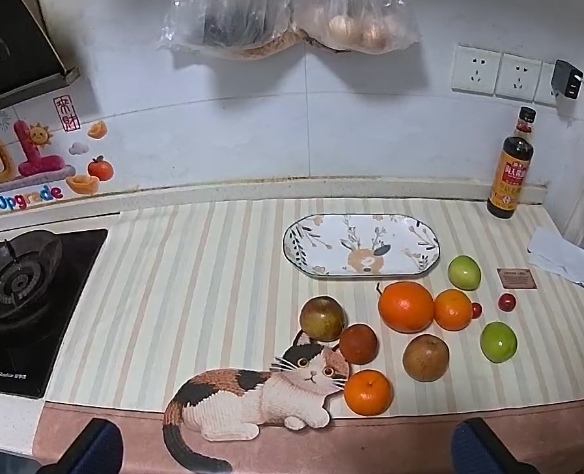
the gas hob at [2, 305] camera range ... 0.62m
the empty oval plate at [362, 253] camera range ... 0.69m
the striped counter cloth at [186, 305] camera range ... 0.63m
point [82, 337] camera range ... 0.59m
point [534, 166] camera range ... 0.75m
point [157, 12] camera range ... 0.56m
